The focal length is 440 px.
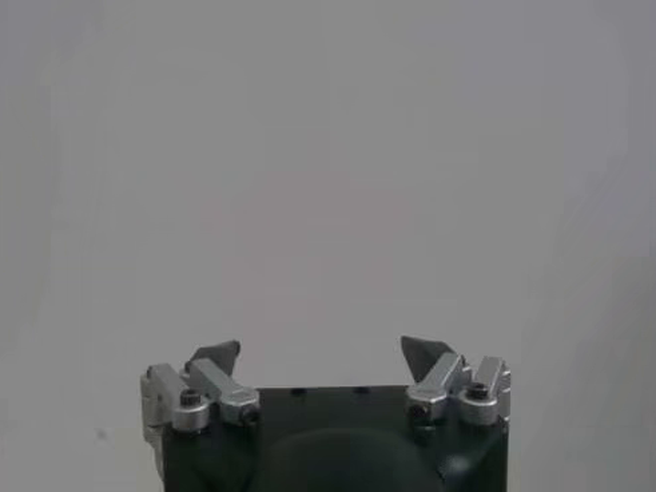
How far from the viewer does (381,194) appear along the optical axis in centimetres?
50.8

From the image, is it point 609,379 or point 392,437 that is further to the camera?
point 609,379

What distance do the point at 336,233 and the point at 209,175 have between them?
158 millimetres

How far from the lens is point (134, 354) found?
1.578 feet

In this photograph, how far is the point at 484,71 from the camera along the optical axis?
0.52 metres

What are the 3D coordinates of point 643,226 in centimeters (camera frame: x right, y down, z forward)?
(36.2, -2.2, 51.9)

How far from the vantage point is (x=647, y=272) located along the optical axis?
0.51 m

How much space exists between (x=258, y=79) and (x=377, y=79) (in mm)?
137

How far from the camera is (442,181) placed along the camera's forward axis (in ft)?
1.68

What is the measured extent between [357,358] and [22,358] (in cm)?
37.5

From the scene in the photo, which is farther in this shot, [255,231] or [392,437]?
[255,231]

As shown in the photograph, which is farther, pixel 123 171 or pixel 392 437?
pixel 123 171

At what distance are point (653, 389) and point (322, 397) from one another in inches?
20.20

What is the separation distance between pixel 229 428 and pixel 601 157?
1.780ft

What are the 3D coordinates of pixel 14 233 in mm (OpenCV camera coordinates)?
(-358, -14, 488)

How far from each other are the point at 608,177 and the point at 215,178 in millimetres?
452

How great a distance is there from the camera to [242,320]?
0.49 metres

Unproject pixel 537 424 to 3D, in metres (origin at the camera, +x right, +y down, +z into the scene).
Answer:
(0.231, 0.197, 0.492)

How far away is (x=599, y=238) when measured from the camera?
1.688 feet

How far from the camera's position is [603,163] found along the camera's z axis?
0.52m

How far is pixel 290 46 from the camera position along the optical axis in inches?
20.10
